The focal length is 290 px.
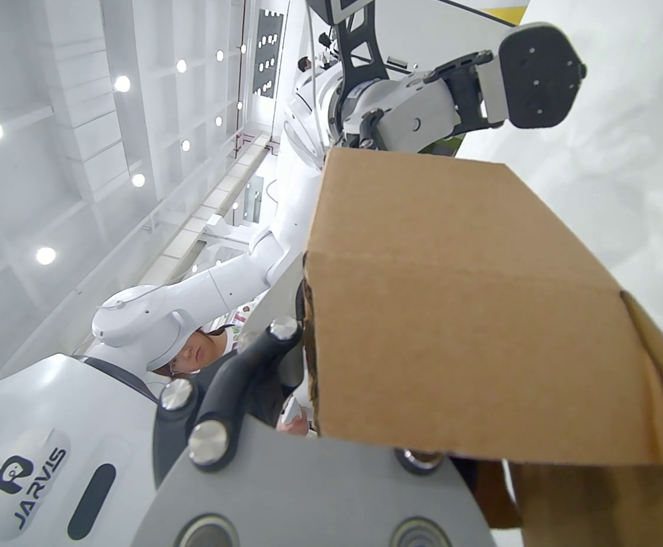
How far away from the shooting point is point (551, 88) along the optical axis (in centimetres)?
14.0

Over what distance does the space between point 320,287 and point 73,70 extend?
5.264m

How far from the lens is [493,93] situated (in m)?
0.158

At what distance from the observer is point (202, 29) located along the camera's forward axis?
4421mm

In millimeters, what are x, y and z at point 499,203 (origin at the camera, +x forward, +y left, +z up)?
(93, -57, 24)

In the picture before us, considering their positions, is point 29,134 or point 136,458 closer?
point 136,458

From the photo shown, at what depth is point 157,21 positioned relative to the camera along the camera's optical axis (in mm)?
3632

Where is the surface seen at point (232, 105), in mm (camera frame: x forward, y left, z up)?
(5957, 2280, 3830)

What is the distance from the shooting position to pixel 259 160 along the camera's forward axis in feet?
20.813

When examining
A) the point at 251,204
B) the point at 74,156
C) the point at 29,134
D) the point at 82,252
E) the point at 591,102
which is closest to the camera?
the point at 591,102

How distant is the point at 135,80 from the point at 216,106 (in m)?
1.926

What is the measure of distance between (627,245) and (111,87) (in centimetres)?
557.9

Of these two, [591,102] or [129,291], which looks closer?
[591,102]

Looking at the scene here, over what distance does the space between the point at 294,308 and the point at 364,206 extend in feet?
0.131

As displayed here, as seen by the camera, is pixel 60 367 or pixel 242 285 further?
pixel 242 285

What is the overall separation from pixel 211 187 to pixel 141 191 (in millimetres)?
1736

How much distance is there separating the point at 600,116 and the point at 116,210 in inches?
224.28

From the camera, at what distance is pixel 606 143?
214 mm

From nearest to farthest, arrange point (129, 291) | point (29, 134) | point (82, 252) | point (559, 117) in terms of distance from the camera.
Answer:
1. point (559, 117)
2. point (129, 291)
3. point (29, 134)
4. point (82, 252)

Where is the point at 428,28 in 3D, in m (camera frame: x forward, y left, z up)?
(1.055, -0.412, 1.033)

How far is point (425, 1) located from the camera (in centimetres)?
100.1

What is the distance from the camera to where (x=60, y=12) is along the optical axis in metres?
2.650

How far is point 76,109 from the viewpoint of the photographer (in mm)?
3362
